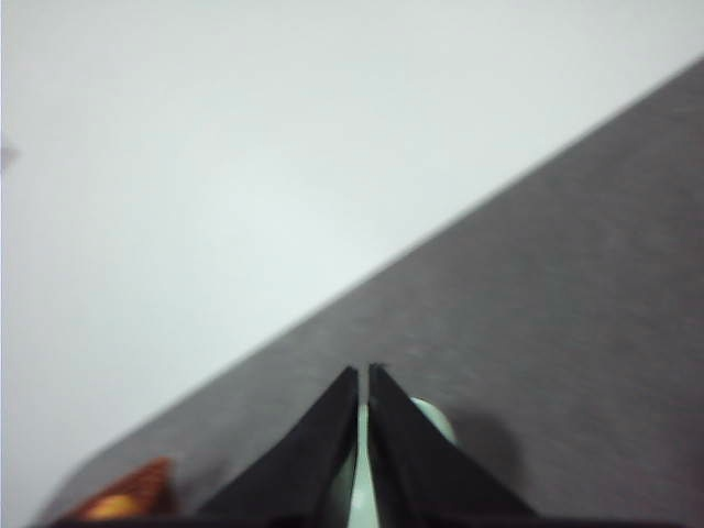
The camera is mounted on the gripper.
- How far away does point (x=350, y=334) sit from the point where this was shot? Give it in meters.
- Somewhere near 0.64 meters.
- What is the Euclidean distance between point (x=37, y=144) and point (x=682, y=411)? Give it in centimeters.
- Roughly 83 centimeters.
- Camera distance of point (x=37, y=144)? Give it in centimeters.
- Around 73 centimeters.
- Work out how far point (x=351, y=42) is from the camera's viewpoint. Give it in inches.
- Around 25 inches.
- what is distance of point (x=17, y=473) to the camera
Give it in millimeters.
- Approximately 1027 millimeters.
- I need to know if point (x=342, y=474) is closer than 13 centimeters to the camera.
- yes
